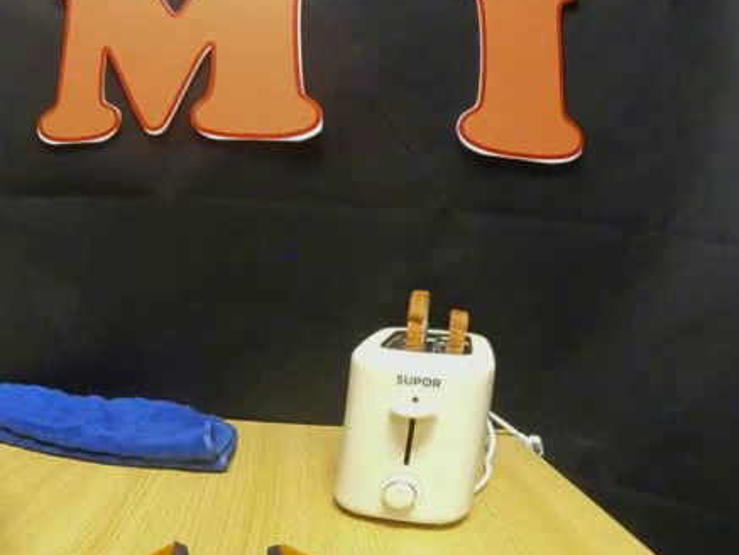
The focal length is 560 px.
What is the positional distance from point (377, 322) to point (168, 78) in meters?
0.426

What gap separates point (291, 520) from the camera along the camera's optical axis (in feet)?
1.380

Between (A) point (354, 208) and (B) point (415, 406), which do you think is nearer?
(B) point (415, 406)

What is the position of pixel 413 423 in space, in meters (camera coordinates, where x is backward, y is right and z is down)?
(-0.405, 0.038, 0.126)

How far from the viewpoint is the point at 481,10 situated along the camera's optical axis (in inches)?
21.95

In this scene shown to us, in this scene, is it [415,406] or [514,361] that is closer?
[415,406]

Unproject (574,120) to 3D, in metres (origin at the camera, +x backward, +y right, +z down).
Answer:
(-0.565, 0.243, -0.199)

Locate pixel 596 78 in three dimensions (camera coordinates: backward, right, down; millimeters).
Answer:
(-555, 279, -258)

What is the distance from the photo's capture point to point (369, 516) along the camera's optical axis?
0.434m

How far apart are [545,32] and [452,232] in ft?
0.972

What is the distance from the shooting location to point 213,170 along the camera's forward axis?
0.616 meters

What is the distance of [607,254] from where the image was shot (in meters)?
0.586

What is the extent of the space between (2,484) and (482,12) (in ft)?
2.546

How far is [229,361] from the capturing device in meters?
0.652

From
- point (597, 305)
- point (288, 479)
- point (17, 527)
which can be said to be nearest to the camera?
point (17, 527)

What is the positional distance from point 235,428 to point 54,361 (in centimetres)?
28.1

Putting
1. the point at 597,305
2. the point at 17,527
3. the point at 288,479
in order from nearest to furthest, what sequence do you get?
the point at 17,527, the point at 288,479, the point at 597,305

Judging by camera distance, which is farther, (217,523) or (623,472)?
(623,472)

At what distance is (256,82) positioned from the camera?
1.952 ft

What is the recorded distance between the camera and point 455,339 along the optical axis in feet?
1.510

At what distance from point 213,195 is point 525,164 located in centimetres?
36.5

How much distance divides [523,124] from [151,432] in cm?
57.4

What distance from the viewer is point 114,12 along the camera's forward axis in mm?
592
